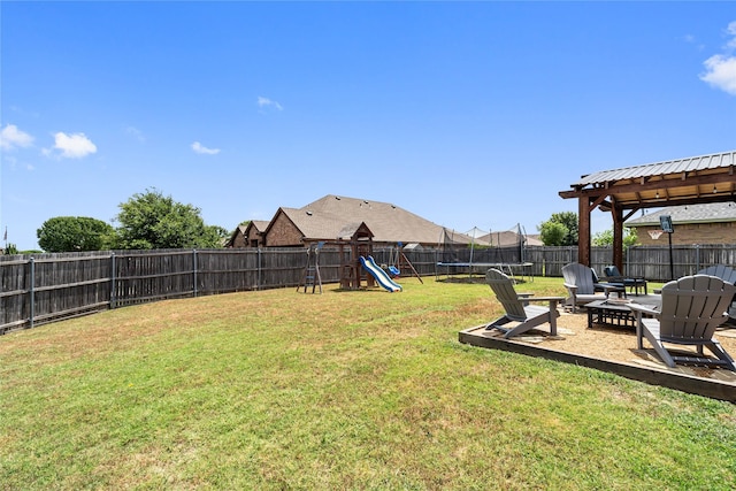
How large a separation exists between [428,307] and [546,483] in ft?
21.9

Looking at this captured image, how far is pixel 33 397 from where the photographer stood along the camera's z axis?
3.46 m

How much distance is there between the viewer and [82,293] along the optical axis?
28.0 feet

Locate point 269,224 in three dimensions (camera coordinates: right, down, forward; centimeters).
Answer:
(-728, -153, 2475)

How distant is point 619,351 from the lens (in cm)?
426

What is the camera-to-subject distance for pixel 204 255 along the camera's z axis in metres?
12.9

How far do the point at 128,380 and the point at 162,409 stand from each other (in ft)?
3.90

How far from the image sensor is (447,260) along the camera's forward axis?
2152cm

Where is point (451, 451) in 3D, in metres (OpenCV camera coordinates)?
(0.58, 1.43, 2.33)

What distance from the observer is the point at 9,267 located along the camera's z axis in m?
6.72

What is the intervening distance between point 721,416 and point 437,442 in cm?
236

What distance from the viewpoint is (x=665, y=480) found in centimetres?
197

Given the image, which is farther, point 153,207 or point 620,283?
point 153,207

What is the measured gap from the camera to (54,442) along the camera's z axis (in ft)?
8.50

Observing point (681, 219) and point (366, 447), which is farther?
point (681, 219)

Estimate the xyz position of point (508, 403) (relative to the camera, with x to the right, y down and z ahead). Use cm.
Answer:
(126, 141, 299)

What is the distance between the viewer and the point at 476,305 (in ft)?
28.8

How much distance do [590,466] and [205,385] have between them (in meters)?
3.51

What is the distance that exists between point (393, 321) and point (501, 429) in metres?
4.34

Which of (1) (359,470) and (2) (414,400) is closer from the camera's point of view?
(1) (359,470)

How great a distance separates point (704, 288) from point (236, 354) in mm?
5632

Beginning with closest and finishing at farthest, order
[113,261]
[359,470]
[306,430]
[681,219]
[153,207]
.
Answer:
[359,470] < [306,430] < [113,261] < [681,219] < [153,207]

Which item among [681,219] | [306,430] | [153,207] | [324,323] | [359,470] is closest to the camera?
[359,470]
